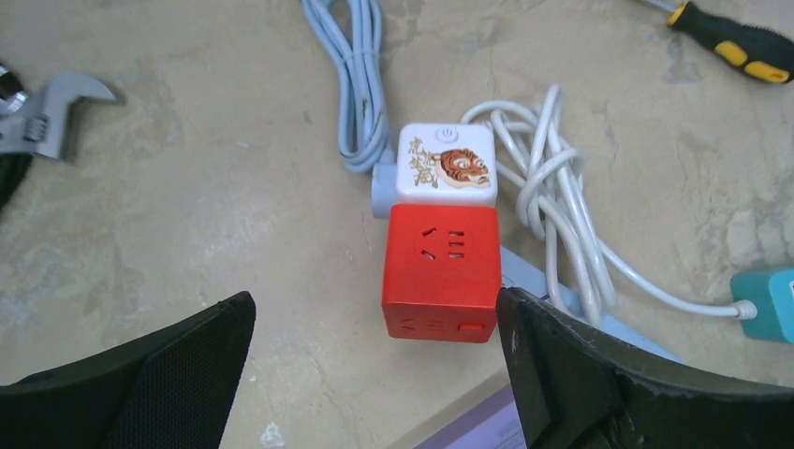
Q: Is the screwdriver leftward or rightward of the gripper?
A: right
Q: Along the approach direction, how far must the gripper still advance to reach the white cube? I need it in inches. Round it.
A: 4
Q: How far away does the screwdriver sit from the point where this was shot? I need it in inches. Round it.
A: 12
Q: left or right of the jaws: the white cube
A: right
